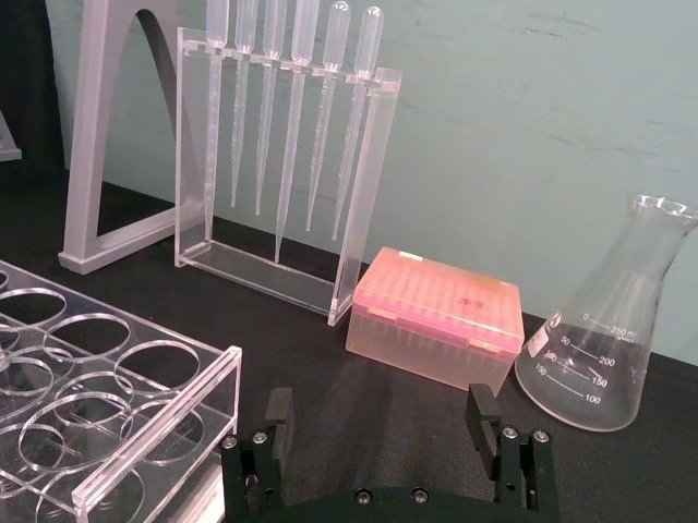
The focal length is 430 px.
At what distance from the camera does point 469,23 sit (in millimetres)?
598

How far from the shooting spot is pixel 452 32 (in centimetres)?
60.9

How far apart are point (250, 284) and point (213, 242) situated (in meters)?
0.072

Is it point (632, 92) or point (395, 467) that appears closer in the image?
point (395, 467)

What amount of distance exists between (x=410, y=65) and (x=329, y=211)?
27.3 centimetres

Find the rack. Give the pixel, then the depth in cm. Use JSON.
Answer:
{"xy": [226, 394], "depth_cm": 19.8}

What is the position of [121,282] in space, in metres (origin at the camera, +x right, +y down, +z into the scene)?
(-0.187, 0.017, 0.352)

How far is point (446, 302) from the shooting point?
310mm

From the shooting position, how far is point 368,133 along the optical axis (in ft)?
0.997

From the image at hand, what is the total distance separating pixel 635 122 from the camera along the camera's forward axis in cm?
58.9

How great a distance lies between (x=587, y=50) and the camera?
57.1cm

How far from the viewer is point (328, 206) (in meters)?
0.771

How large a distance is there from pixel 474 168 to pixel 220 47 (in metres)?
0.468

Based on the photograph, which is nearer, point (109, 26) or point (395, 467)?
point (395, 467)

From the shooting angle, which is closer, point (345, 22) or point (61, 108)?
point (345, 22)

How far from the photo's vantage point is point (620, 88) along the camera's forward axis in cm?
57.8

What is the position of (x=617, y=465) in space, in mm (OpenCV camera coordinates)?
(173, 131, 274)

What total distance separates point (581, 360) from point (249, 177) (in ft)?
2.166
